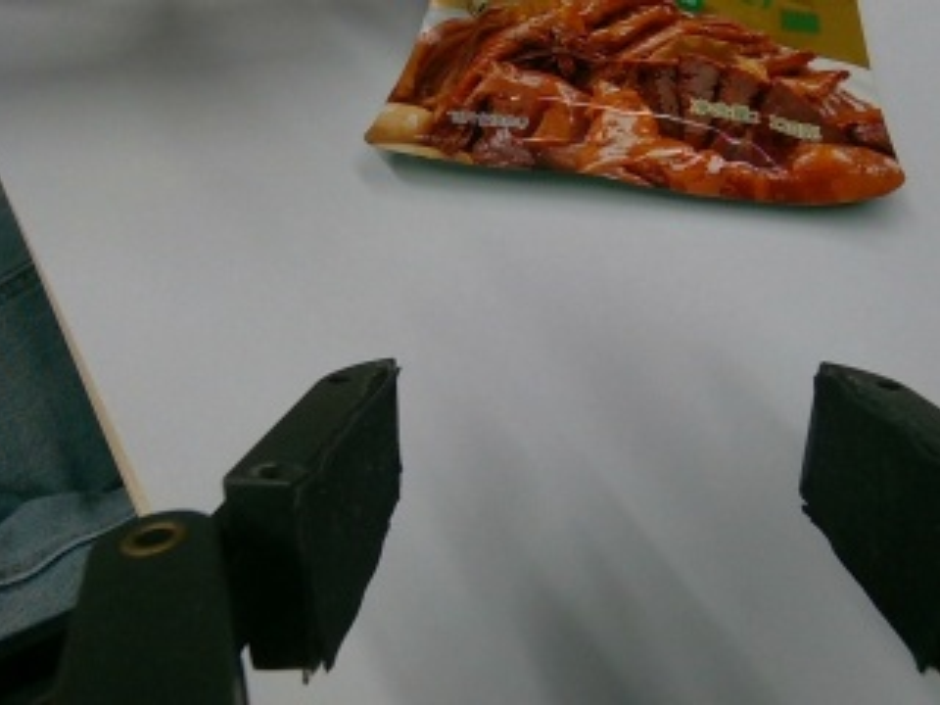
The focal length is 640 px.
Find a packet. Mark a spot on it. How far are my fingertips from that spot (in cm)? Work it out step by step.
Where the fingertips would meet: at (590, 389), depth ≈ 11.2 cm
Packet: at (688, 95), depth ≈ 20.7 cm
Ahead = object depth − fingertip depth = 20.7 − 11.2 = 9.5 cm
Right of the fingertips ≈ 4.0 cm
Down from the fingertips ≈ -9.0 cm
Distance = √(ahead² + right² + down²) = √(9.5² + 4.0² + (-9.0)²) = 13.7 cm
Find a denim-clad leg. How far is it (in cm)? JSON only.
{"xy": [19, 480], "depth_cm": 31.9}
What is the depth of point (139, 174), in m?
0.216
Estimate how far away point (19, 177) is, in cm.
21.8
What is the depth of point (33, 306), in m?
0.325
